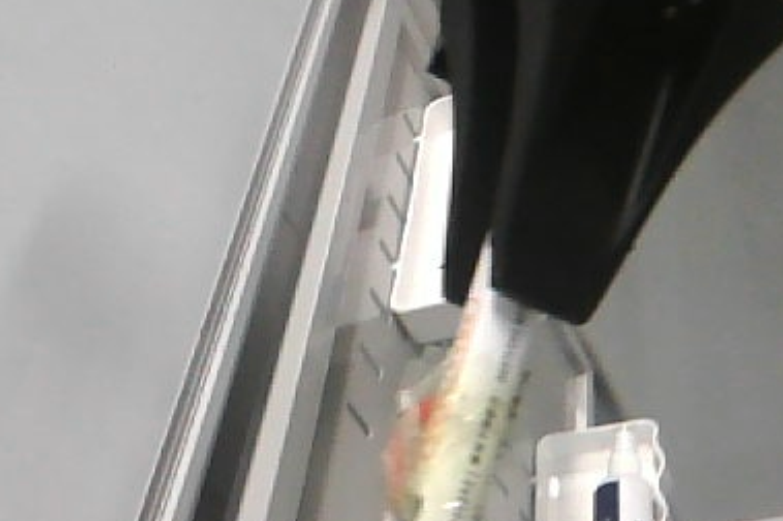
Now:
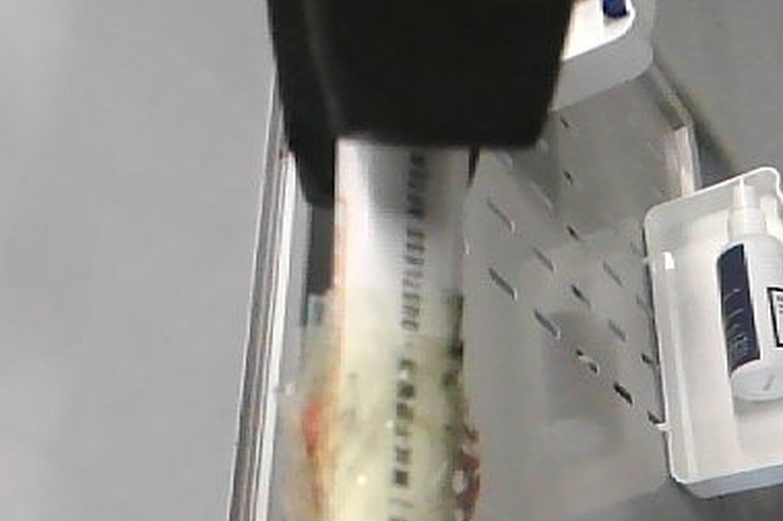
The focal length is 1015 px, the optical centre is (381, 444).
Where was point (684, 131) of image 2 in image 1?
[585, 377]
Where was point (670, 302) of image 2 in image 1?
out of view
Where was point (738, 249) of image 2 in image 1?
[614, 484]
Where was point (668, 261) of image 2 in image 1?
[553, 484]
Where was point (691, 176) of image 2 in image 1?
[584, 416]
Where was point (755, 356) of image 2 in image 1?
out of view
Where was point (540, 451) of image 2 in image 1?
out of view
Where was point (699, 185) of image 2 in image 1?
[590, 424]
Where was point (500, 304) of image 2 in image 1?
hidden
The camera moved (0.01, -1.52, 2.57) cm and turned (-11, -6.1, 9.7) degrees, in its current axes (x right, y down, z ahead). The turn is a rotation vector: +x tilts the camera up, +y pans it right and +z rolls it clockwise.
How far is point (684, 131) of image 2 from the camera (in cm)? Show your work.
Same point in image 1: (585, 377)
Lens distortion: small
With the camera's turn undone = (585, 377) rotated by (11, 6.1, -9.7) degrees = (677, 127)
Parallax in x = 677 - 684 = -7 px, too small to triangulate
Depth ≈ 76.7 cm
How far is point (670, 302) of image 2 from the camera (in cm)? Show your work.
Same point in image 1: out of view, so can't triangulate
Depth ≈ 63.4 cm
